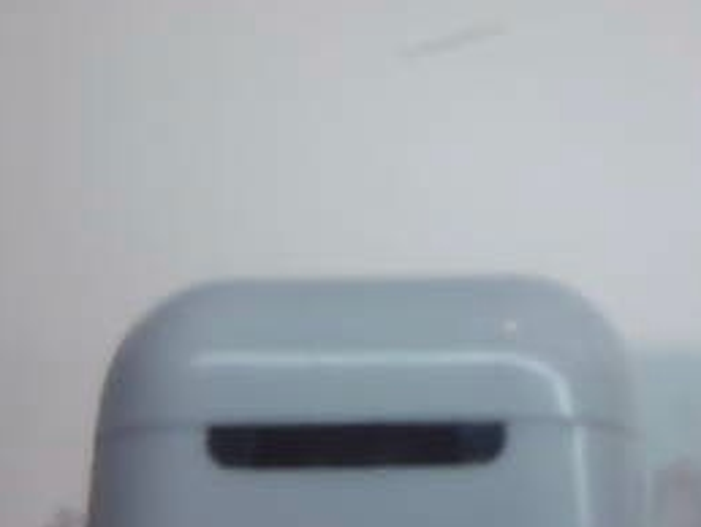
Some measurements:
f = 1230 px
Is it the case that the point at [58, 218] is closer to the camera than the point at [169, 433]?
Answer: no
What's the range from the camera to the point at [1, 395]?
Answer: 24.4 centimetres
How far does the point at [118, 93] lie from the point of view of this shot?
Answer: 26.4 centimetres
How far is the point at [300, 99] from the point at [118, 93]?
Answer: 3.9 centimetres
how far between the point at [58, 218] and the point at [520, 129]
Answer: 9.4 centimetres
How far is the point at [1, 395] away from the point at [169, 433]?
Answer: 15.9 centimetres
So how far away from us is the point at [300, 99] in this picture?
Answer: 25.6 centimetres
Depth estimate for the point at [520, 129], please.
Answer: 24.6 centimetres
